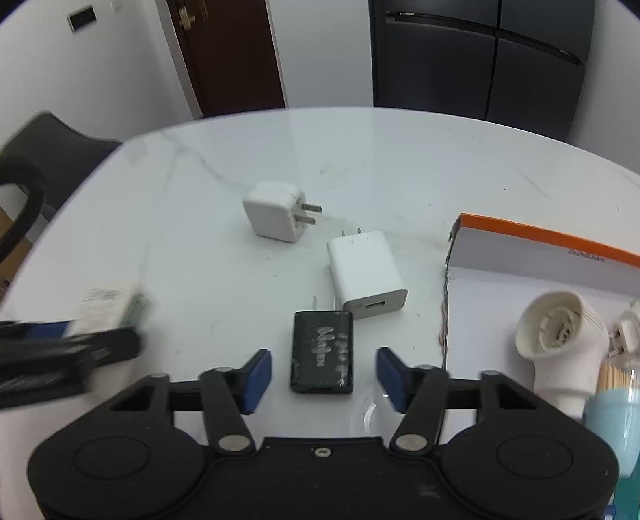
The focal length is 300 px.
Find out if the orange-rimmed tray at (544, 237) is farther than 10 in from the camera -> no
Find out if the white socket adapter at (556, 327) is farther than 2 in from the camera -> yes
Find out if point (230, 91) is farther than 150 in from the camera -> no
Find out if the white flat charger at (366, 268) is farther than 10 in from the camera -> no
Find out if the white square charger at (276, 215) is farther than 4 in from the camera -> yes
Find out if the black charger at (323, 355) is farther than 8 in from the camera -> no
